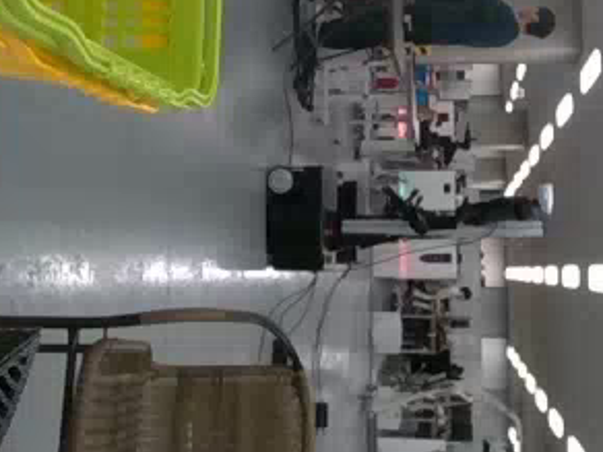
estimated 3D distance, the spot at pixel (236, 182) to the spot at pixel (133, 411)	232.9 cm
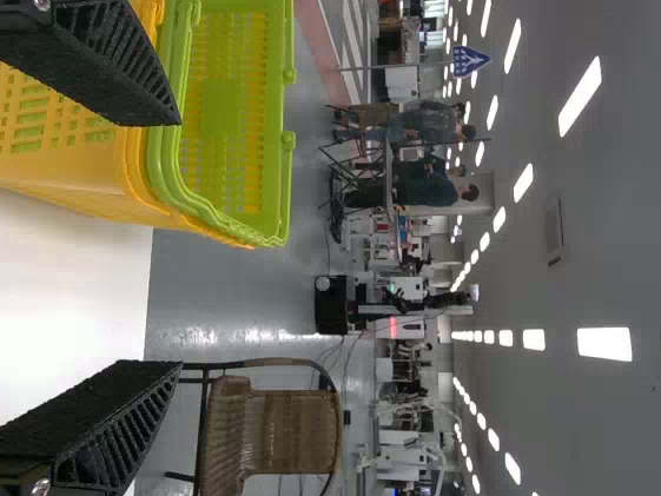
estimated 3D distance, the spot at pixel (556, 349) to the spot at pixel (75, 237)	589.3 cm
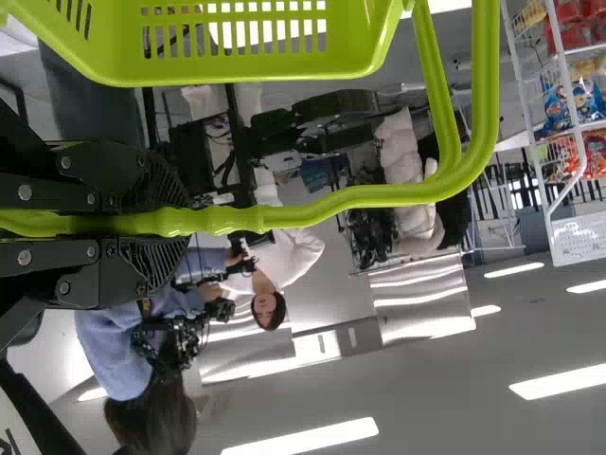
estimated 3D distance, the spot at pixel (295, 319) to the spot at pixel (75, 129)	321.4 cm
